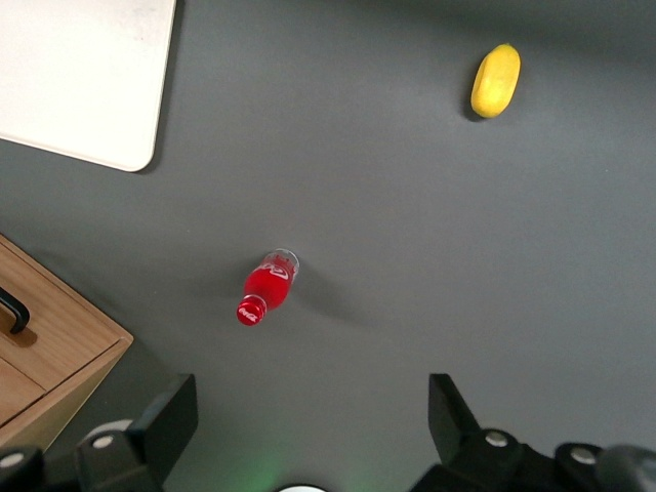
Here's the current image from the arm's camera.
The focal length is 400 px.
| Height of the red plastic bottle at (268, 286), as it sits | 0.19 m. |
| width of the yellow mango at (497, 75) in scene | 0.05 m. |
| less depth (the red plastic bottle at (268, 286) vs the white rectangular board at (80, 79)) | The red plastic bottle. |
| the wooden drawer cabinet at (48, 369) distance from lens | 0.48 m. |
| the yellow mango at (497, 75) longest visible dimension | 0.09 m. |
